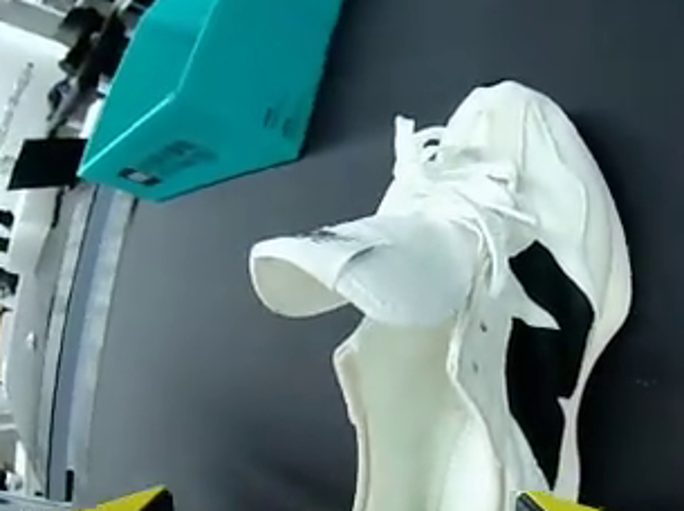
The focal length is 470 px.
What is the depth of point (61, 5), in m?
3.10
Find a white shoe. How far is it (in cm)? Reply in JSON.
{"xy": [503, 182], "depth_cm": 19.9}
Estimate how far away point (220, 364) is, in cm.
47.0
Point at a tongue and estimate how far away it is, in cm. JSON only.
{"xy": [404, 267], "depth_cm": 15.1}
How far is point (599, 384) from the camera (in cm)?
22.0
